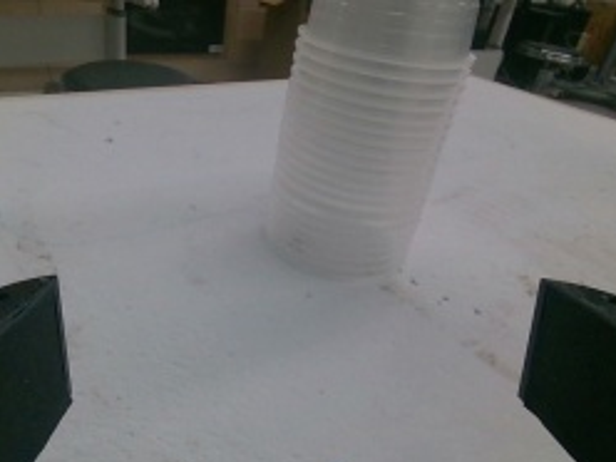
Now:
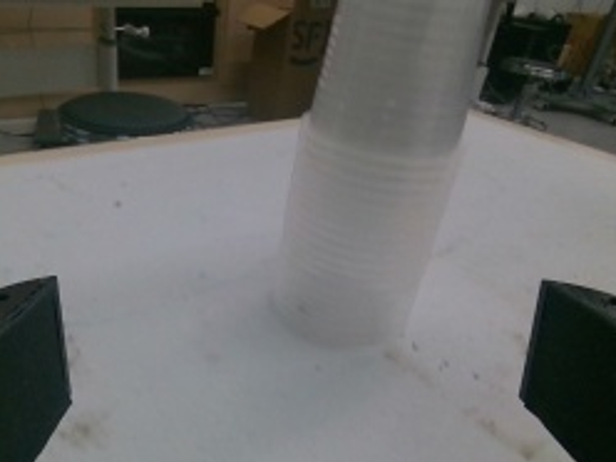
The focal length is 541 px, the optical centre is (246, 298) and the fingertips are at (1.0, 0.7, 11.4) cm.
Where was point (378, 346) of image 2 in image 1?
[375, 279]
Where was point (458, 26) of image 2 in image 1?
out of view
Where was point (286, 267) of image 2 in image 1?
[279, 203]
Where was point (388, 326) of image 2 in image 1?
[386, 262]
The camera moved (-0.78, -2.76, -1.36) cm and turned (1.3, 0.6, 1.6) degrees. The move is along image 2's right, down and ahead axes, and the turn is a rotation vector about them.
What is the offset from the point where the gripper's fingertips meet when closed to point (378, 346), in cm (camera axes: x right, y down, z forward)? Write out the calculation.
Same point in image 1: (375, 279)
Lens distortion: small
Without the rotation = (375, 279) rotated by (-1.3, -0.6, -1.6) degrees = (369, 288)
Disparity in y = 288 - 346 = -58 px
Pixels from centre = 288 - 298 = -10 px
Depth = (focal length * move down - pixels from centre * move ahead) / disparity = (541 * (-2.76) - (-10) * (-1.36)) / (-58) = (-1493.16 - 13.6) / (-58) = -1506.76 / (-58) = 26.0 cm
Right of the camera = (x - centre x) * depth / focal length = (378 - 246) * 26.0 / 541 = 6.3 cm
Down from the camera = (y - centre y) * depth / focal length = (346 - 298) * 26.0 / 541 = 2.3 cm
Offset = (right, down, depth) - fingertips = (6.3, 2.3, 26.0) - (1.0, 0.7, 11.4) = (5.3, 1.6, 14.6) cm
Is that point where the fingertips would close? no
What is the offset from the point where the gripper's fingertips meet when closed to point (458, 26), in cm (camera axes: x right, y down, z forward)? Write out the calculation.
Same point in image 1: out of view, so can't triangulate
Depth: about 19.2 cm
Right of the camera: about 7.6 cm
Down from the camera: about -9.8 cm
Offset = (right, down, depth) - fingertips = (7.6, -9.8, 19.2) - (1.0, 0.7, 11.4) = (6.6, -10.5, 7.8) cm
Is that point where the fingertips would close? no
